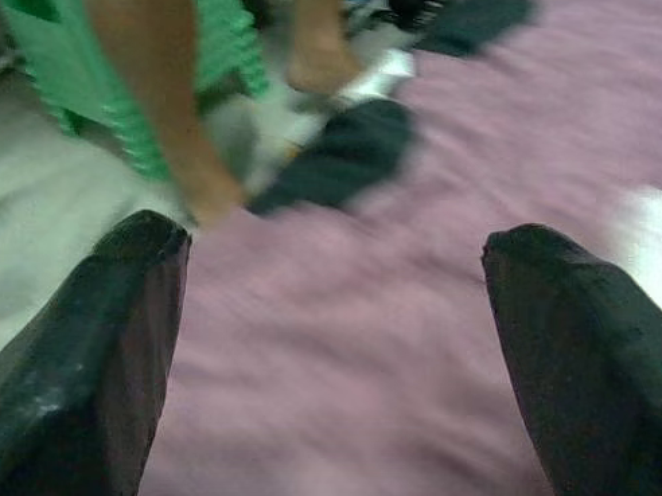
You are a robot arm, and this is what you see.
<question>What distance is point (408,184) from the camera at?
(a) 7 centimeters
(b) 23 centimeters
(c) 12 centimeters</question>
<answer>b</answer>
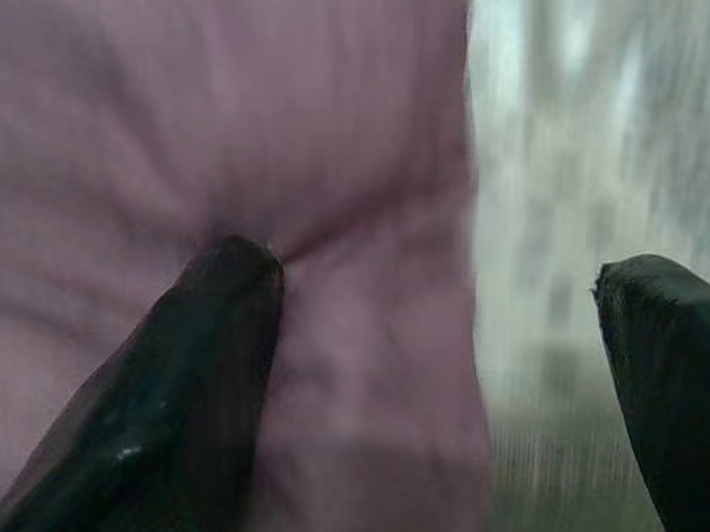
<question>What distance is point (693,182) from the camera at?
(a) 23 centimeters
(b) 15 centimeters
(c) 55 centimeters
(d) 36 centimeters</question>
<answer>b</answer>
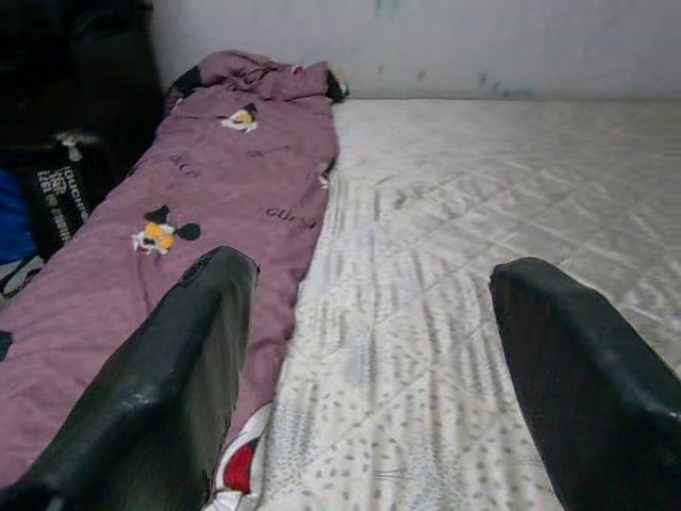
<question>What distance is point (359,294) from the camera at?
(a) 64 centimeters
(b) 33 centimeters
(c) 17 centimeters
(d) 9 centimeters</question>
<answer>a</answer>
